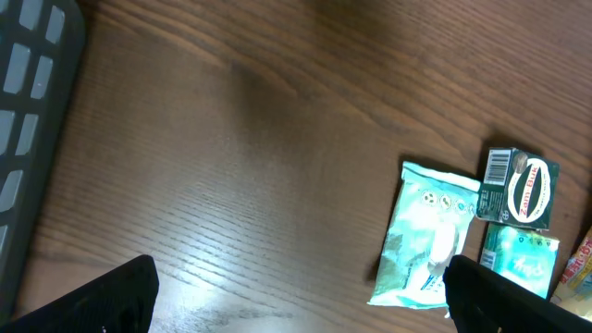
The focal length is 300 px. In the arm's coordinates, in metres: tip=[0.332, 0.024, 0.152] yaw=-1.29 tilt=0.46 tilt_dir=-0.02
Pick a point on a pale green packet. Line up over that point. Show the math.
Pale green packet: pixel (437, 203)
Where the gripper would land: (269, 203)
Offset right in the picture ≈ 0.135 m
Offset up in the picture ≈ 0.004 m
Picture right, in the arm's axes = (cos(yaw), sin(yaw)) = (cos(-1.29), sin(-1.29)) = (0.277, -0.961)
Picture up, in the arm's axes = (-sin(yaw), cos(yaw)) = (0.961, 0.277)
Move = offset right × picture right + offset up × picture up = 0.135 × (0.277, -0.961) + 0.004 × (0.961, 0.277) = (0.041, -0.129) m
Goal = tip + move = (0.332, 0.024) + (0.041, -0.129) = (0.373, -0.105) m
Distance to move = √(0.041² + (-0.129)²) = 0.135 m
Lined up before the move (within 0.02 m)? 0.135 ≥ 0.02, so no
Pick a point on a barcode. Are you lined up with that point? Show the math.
Barcode: pixel (498, 162)
Where the gripper would land: (269, 203)
Offset right in the picture ≈ 0.196 m
Offset up in the picture ≈ 0.038 m
Picture right, in the arm's axes = (cos(yaw), sin(yaw)) = (cos(-1.29), sin(-1.29)) = (0.277, -0.961)
Picture up, in the arm's axes = (-sin(yaw), cos(yaw)) = (0.961, 0.277)
Move = offset right × picture right + offset up × picture up = 0.196 × (0.277, -0.961) + 0.038 × (0.961, 0.277) = (0.091, -0.178) m
Goal = tip + move = (0.332, 0.024) + (0.091, -0.178) = (0.423, -0.154) m
Distance to move = √(0.091² + (-0.178)²) = 0.200 m
Lined up (within 0.02 m)? 0.200 ≥ 0.02, so no
